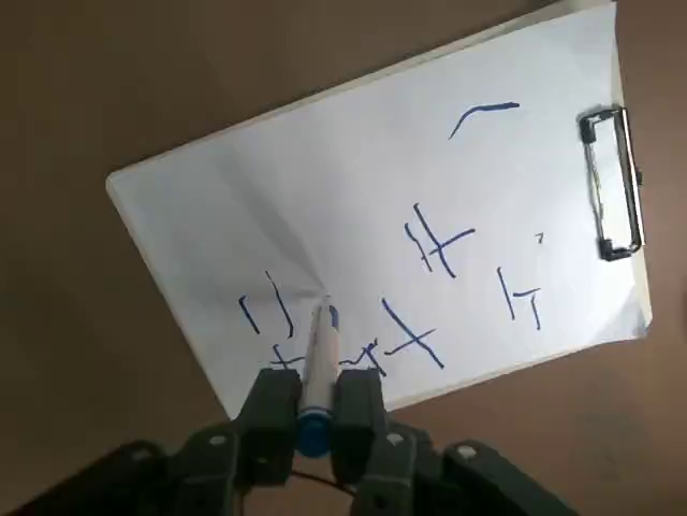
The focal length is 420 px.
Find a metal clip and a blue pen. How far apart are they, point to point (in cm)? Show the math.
Metal clip: at (614, 183), depth ≈ 25.7 cm
Blue pen: at (319, 360), depth ≈ 15.9 cm
Difference in the image plane ≈ 19.8 cm
Depth difference = 25.7 - 15.9 = 9.8 cm
Straight-line distance = sqrt(difference in the image plane^2 + depth difference^2) = sqrt(19.8^2 + 9.8^2) = 22.1 cm
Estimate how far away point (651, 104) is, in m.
0.246
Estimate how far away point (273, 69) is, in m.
0.234
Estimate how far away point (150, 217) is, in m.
0.256
